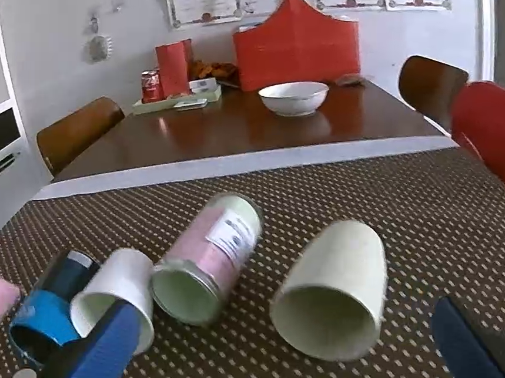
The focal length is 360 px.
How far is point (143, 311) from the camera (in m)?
0.27
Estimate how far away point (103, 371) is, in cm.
8.1
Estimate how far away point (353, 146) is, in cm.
63.8
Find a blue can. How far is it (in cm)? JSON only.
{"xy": [49, 306], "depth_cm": 25.5}
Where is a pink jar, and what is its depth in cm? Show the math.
Location: (211, 259)
Opposite edges: (175, 240), (239, 274)
Size in the image = √((239 - 175)² + (274 - 240)²) = 72 px
Actual size ≈ 6.4 cm
Distance = focal length × actual size / size in the image = 360 × 6.4 / 72 = 32.0 cm
